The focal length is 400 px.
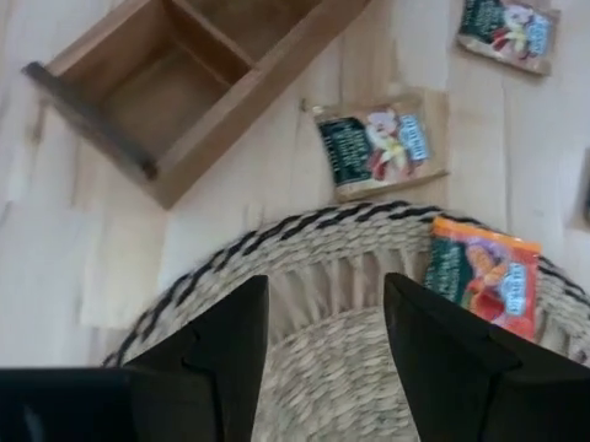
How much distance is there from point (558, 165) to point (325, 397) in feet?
0.755

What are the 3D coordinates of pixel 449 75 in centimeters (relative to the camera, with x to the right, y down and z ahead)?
(11.0, -10.4, 28.4)

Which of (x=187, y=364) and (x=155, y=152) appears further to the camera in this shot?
(x=155, y=152)

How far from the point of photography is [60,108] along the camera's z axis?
0.605ft

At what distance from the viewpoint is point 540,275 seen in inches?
10.16

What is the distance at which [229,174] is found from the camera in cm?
24.0

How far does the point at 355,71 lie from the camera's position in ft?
0.889

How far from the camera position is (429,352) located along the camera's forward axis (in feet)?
0.257

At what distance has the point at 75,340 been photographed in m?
0.207

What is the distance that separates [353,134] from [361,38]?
0.246 feet

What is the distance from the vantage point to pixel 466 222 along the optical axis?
25.4 cm

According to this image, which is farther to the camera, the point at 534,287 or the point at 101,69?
the point at 534,287

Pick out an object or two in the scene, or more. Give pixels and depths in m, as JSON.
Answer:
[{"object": "red-orange sachet", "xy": [484, 273], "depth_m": 0.242}]

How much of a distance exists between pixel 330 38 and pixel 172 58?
102 millimetres

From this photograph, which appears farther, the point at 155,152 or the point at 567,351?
the point at 567,351

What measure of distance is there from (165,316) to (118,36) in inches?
5.72

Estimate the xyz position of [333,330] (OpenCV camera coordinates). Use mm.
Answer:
(22, 63, 227)

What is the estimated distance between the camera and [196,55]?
237mm
